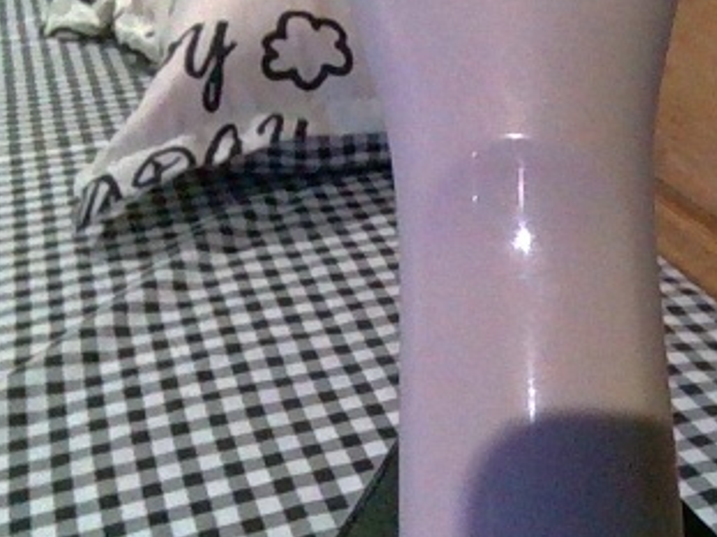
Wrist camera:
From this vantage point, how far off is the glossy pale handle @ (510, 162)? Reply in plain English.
About 7.8 cm from the camera.
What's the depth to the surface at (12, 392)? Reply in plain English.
The surface at (12, 392) sits about 56.3 cm away.
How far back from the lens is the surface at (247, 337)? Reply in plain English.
Depth: 60.5 cm.
